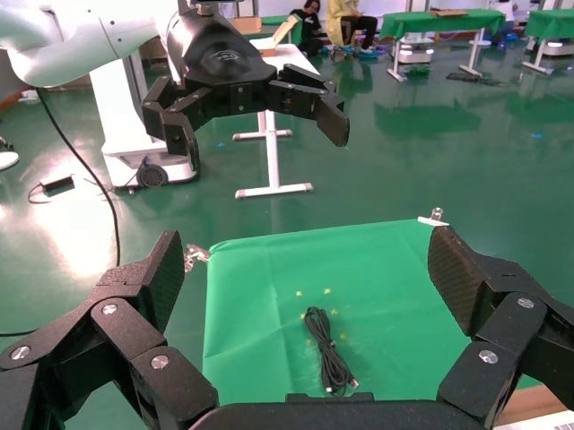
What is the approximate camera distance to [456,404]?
0.226 feet

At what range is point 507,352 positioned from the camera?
81 millimetres

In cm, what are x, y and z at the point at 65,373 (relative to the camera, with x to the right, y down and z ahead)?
(-5.1, 3.7, 8.9)

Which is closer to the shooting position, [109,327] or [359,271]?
[109,327]

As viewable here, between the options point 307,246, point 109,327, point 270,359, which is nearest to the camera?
point 109,327

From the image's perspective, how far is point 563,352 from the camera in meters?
0.09

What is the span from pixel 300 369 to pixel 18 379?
23.76 inches

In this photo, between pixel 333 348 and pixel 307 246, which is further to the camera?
pixel 307 246

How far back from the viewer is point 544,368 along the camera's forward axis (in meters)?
0.10

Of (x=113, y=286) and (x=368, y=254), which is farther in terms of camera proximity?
(x=368, y=254)

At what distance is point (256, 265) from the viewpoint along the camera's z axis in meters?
0.85

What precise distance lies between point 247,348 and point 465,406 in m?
0.64

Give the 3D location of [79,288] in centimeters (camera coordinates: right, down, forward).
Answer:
(-73.8, 26.3, 136.7)

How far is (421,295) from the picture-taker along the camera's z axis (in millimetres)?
777

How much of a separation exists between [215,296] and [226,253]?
0.14 metres

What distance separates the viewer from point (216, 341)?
26.85 inches

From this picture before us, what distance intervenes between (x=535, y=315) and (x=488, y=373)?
1.10 inches

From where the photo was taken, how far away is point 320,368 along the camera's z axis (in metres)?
0.63

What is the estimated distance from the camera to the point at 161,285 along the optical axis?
121 mm

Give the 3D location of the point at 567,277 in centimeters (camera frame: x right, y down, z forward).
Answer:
(95.3, 21.2, 133.2)

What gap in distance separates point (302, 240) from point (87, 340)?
838 mm

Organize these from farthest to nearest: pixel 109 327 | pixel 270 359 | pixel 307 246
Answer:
pixel 307 246 > pixel 270 359 > pixel 109 327
